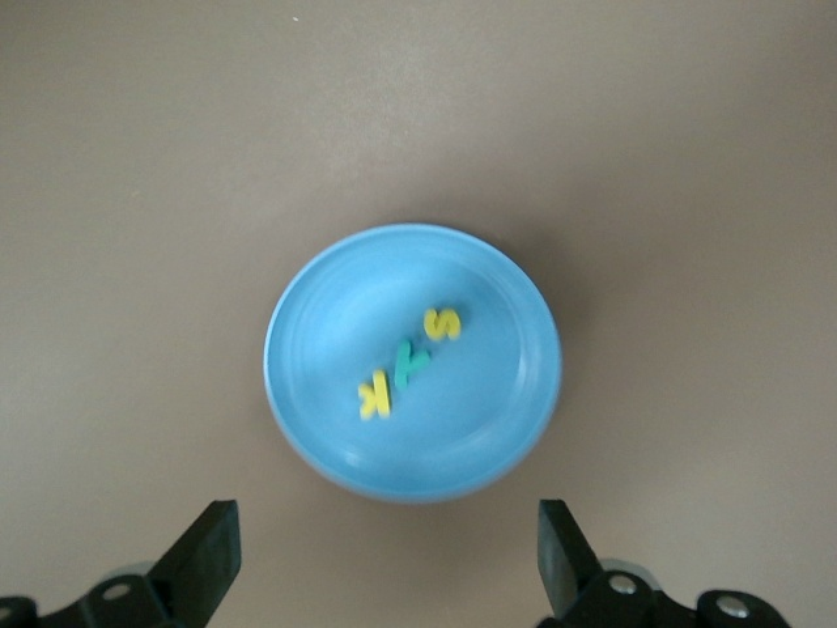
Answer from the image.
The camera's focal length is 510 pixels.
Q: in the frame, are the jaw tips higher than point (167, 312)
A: No
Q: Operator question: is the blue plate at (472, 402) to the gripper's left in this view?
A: No
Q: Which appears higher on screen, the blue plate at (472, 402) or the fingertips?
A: The blue plate at (472, 402)
